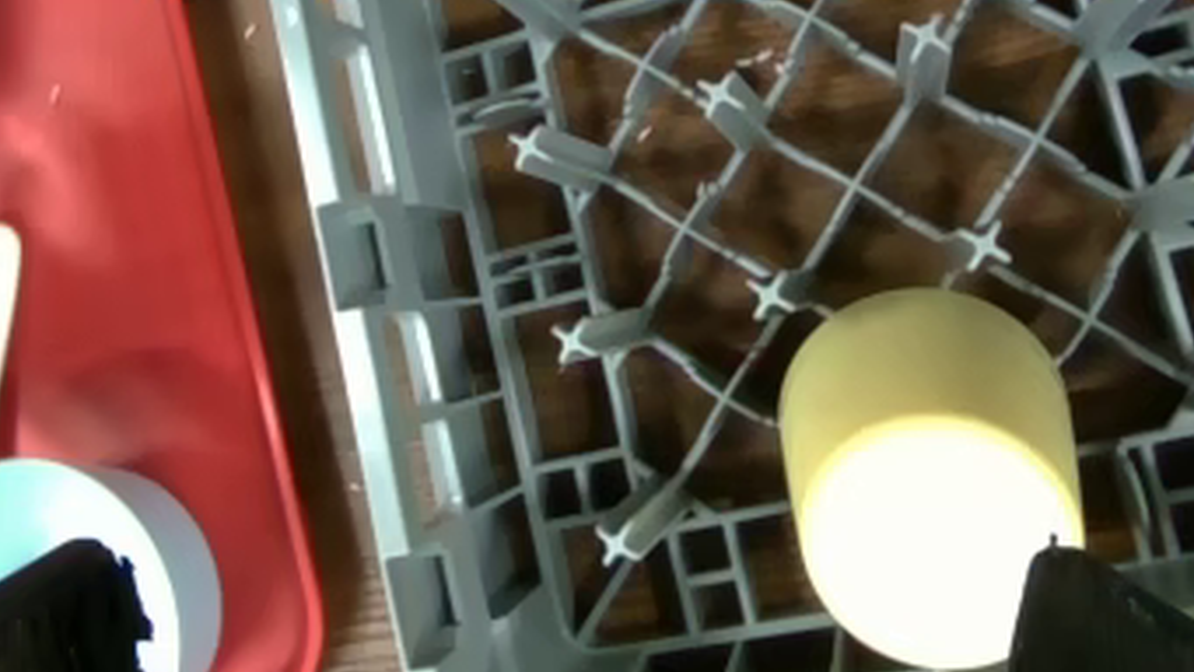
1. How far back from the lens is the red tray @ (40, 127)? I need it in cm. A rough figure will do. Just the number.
45
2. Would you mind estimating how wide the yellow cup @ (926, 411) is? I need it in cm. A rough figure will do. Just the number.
6
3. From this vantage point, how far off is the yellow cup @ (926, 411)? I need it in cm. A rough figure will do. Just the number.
23
